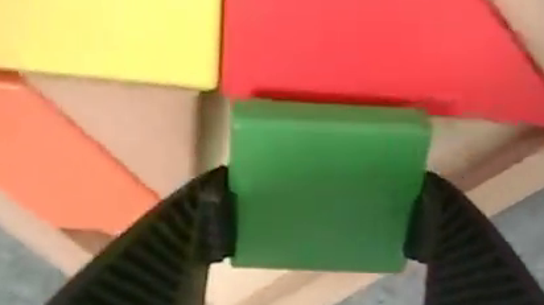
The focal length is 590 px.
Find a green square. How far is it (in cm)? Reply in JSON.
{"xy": [324, 176], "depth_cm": 10.9}
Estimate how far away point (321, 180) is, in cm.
10.9
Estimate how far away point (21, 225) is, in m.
0.130
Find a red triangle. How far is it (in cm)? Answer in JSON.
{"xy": [353, 7], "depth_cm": 10.5}
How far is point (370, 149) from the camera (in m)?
0.106
